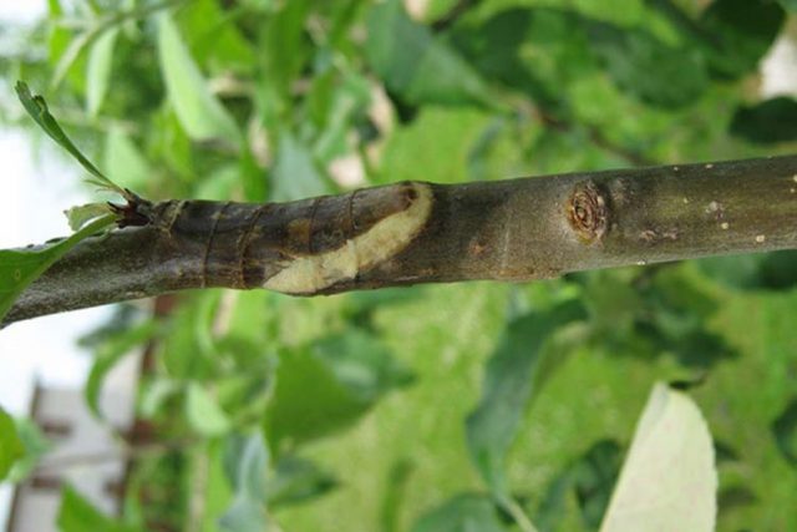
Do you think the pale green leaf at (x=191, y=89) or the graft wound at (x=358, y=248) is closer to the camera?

The closer one is the graft wound.

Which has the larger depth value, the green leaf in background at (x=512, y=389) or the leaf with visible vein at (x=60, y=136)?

The green leaf in background is deeper.

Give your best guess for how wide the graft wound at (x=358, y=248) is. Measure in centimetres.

Roughly 0.5 centimetres.

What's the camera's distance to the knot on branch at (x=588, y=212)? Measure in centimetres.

22.2 centimetres.

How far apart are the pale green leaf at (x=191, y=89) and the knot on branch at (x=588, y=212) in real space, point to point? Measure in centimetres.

The distance is about 26.8 centimetres.

